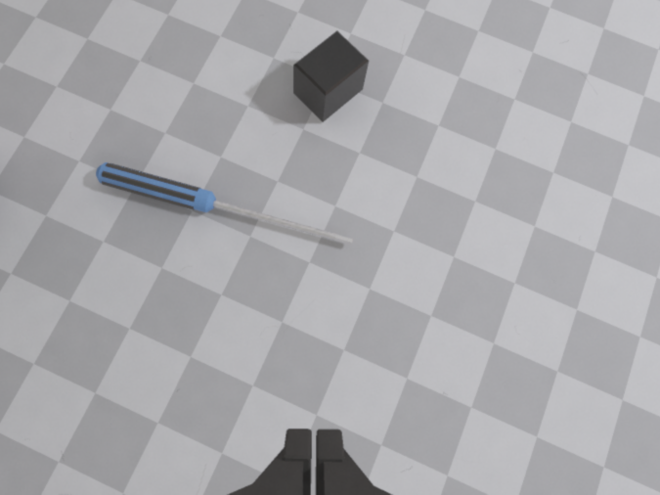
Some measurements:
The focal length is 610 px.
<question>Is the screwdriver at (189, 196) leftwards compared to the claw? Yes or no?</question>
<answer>yes</answer>
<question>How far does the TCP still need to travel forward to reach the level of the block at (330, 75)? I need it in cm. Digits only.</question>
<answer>21.3</answer>
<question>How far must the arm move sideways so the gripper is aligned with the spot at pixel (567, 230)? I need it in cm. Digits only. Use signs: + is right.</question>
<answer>14.8</answer>
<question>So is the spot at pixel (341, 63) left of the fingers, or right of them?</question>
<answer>right</answer>
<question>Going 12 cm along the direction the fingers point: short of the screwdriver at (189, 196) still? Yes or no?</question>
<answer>yes</answer>
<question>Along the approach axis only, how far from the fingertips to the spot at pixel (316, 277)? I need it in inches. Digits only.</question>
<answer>8.4</answer>
